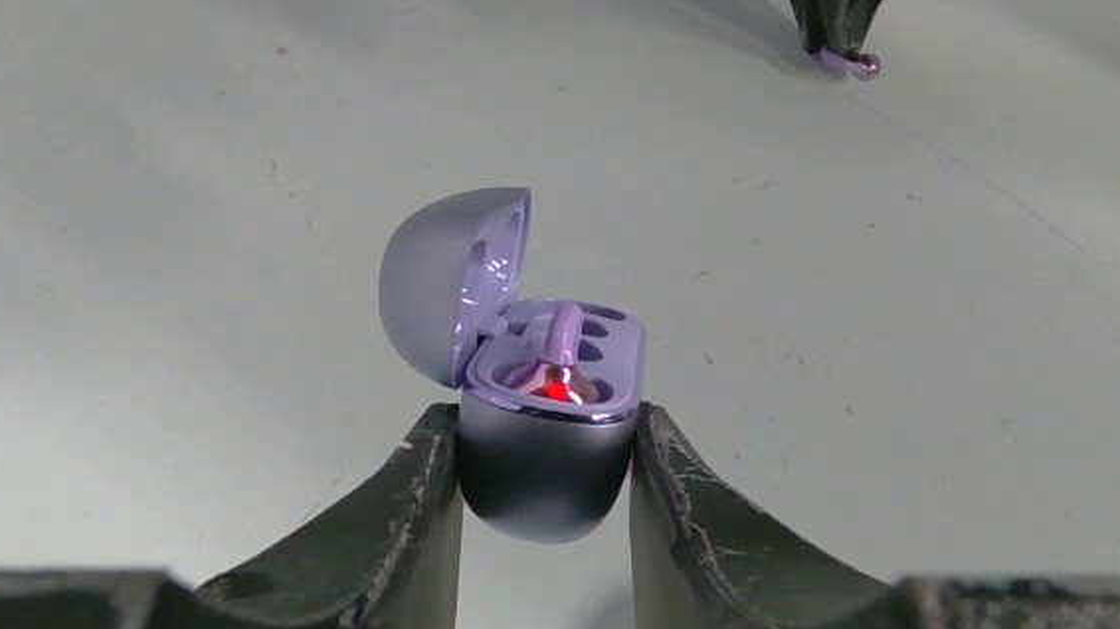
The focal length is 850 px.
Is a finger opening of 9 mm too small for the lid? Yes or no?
yes

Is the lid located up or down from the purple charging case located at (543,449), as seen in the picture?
up

